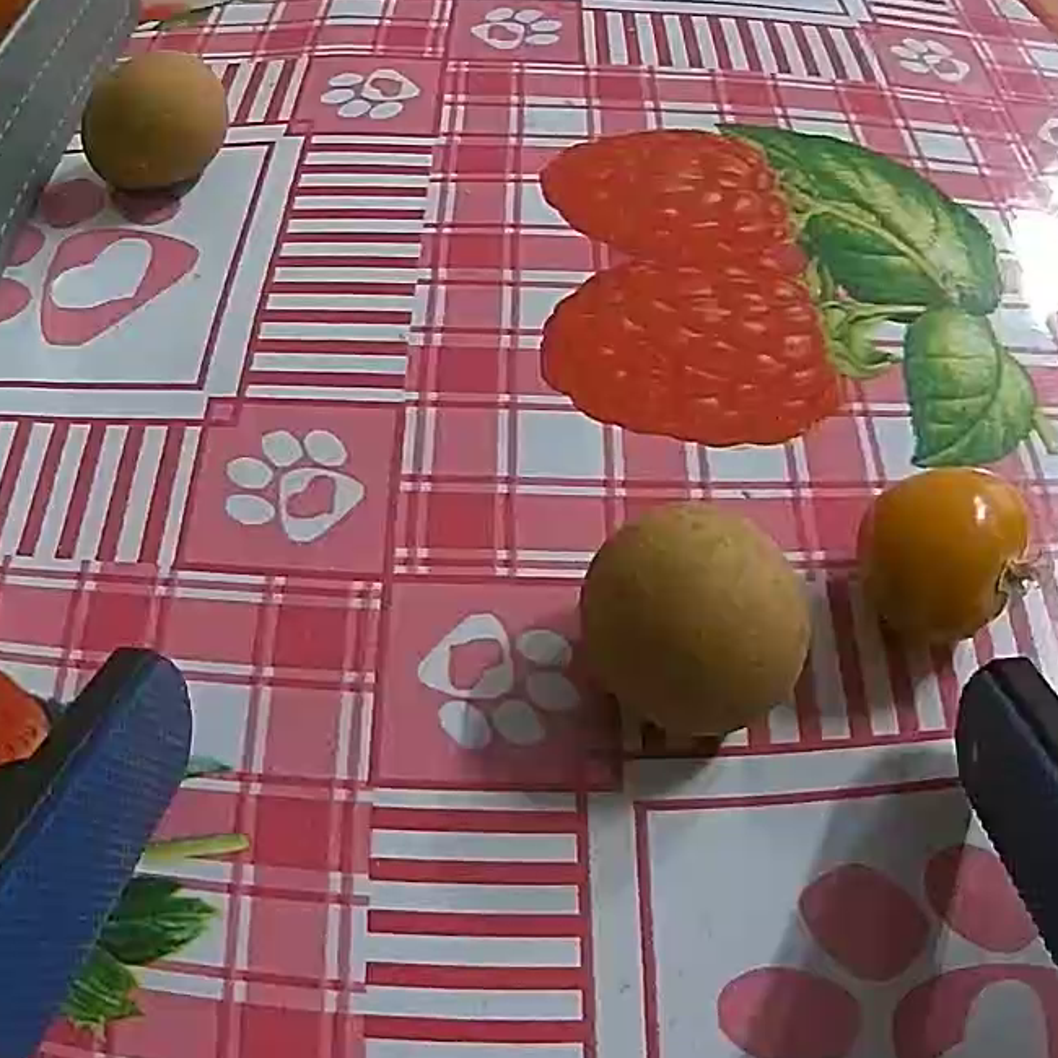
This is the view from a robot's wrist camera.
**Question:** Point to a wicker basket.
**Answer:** I don't see any wicker basket in this image.

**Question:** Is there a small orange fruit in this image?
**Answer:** Yes.

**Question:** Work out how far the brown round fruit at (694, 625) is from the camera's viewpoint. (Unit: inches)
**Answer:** 4.2 inches.

